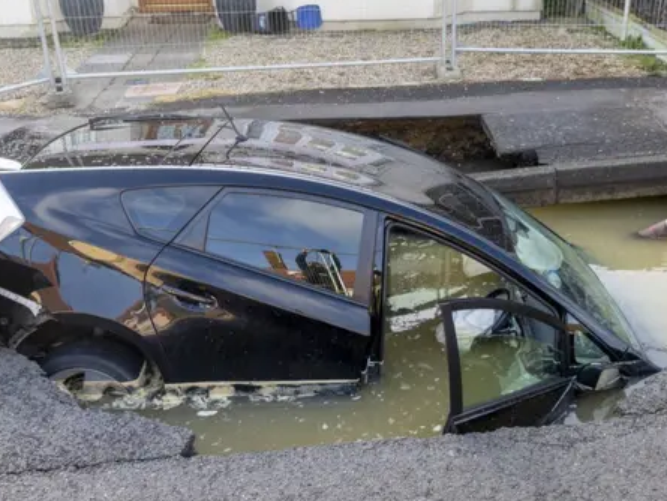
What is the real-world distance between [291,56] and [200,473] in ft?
29.9

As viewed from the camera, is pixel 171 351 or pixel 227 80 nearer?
pixel 171 351

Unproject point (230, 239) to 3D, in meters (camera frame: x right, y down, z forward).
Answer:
(-0.51, -0.06, 3.93)

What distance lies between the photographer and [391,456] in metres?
3.57

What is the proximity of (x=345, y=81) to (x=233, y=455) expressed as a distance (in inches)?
290

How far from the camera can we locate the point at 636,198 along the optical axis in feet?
23.1

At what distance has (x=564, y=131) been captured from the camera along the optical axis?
7.77 meters

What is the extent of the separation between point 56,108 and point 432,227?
7.17m

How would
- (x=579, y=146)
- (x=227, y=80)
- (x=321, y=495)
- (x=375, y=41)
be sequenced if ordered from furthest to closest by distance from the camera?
(x=375, y=41)
(x=227, y=80)
(x=579, y=146)
(x=321, y=495)

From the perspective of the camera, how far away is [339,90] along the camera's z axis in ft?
31.9

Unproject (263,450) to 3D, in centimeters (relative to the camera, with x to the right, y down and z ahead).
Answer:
(-35, 100, 390)

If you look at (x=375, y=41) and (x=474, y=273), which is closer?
(x=474, y=273)

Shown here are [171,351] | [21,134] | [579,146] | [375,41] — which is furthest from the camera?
[375,41]

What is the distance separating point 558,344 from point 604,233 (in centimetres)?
303

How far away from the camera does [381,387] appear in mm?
4178

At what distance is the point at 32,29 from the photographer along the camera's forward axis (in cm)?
1290

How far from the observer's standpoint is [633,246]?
621cm

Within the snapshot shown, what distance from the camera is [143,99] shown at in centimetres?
995

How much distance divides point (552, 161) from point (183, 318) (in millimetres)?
4367

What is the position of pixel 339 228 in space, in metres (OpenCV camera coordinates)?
(0.03, -0.11, 3.88)

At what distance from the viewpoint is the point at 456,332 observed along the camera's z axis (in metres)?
3.34

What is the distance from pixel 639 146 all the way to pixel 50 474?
5.97 metres

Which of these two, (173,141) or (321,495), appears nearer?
(321,495)
